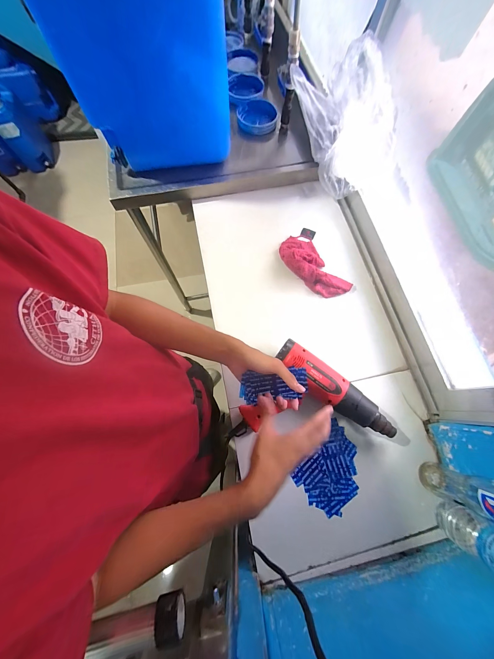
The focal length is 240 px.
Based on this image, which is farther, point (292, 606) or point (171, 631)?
point (292, 606)

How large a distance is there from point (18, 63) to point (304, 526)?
299.9 centimetres

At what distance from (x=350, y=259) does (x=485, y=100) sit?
0.35 metres

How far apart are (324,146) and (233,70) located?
52.3cm

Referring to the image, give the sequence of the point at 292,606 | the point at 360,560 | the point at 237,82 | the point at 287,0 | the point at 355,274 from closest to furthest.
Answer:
the point at 292,606
the point at 360,560
the point at 355,274
the point at 237,82
the point at 287,0

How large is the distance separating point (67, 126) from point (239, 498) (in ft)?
9.42

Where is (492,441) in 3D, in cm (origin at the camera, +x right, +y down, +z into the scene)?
(39.7, 18.0, 39.4)

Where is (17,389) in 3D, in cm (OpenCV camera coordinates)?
(-16.2, 4.2, 17.1)

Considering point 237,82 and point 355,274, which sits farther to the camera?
point 237,82

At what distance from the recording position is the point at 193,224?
1.75 metres

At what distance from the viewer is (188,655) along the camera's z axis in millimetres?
288

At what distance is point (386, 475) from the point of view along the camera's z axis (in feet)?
1.65

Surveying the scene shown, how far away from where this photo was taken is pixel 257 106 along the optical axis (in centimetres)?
75.9

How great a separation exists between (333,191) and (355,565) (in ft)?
2.78

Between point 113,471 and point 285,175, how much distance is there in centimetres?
77.2

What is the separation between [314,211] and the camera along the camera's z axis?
0.70 m

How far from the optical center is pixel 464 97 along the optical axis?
391mm

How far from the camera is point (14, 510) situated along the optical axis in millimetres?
161

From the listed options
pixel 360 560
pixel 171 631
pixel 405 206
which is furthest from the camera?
pixel 405 206

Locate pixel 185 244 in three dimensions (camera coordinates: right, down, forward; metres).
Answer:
(-0.475, -0.664, 1.857)

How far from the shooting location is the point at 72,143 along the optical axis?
1821mm

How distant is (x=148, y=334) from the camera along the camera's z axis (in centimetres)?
39.7

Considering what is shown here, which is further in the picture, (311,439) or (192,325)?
(192,325)
